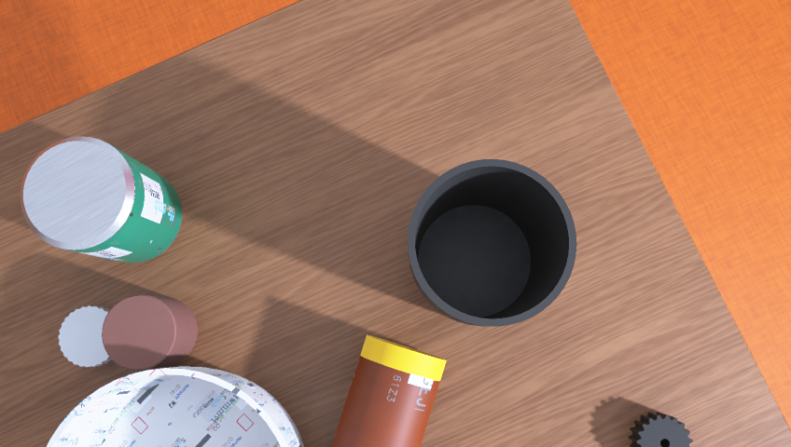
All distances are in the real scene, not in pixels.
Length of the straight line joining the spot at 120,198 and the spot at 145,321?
about 0.095 m
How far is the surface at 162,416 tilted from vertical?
about 90°
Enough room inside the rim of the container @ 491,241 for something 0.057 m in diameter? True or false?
true
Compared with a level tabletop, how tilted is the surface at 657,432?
about 0°
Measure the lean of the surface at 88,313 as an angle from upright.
about 90°
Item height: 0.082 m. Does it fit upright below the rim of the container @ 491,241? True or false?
true
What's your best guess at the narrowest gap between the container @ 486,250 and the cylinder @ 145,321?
about 0.167 m
